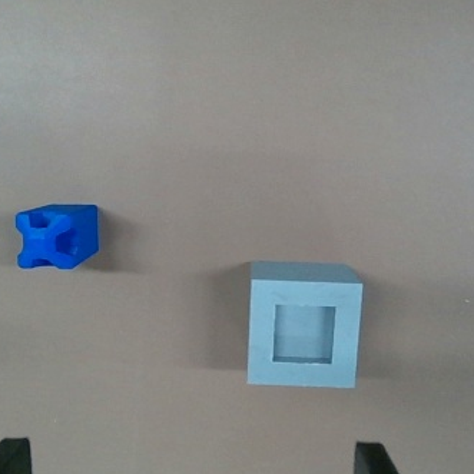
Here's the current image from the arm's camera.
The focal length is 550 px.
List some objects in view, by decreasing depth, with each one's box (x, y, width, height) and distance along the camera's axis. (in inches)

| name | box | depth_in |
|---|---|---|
| blue plastic block | [248, 262, 116, 126] | 18.4 |
| blue plastic block | [16, 205, 83, 64] | 17.6 |

